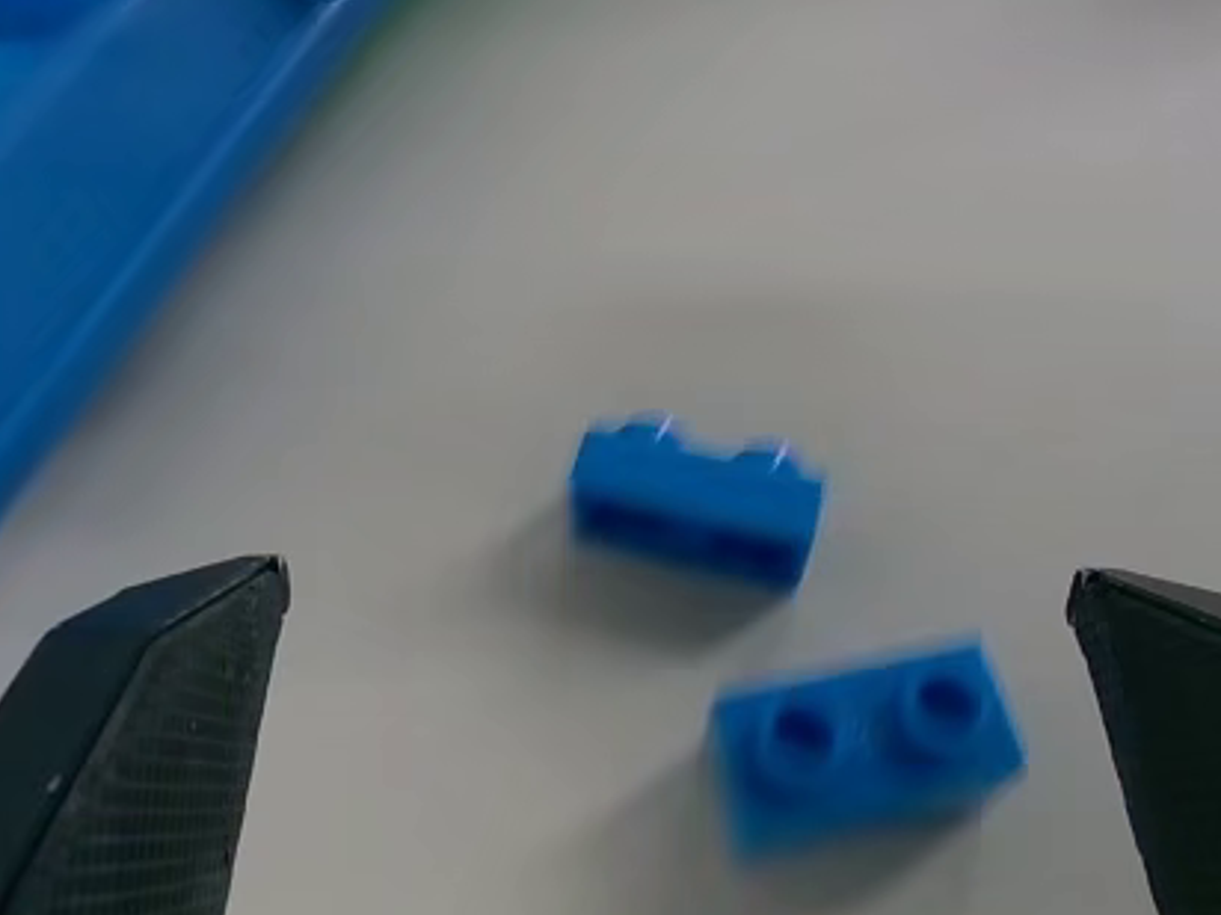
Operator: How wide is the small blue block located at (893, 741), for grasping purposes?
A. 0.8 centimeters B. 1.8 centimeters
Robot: B. 1.8 centimeters
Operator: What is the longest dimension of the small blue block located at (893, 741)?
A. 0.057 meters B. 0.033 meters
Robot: B. 0.033 meters
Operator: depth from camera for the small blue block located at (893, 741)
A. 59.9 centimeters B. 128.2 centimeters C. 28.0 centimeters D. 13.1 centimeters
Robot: D. 13.1 centimeters
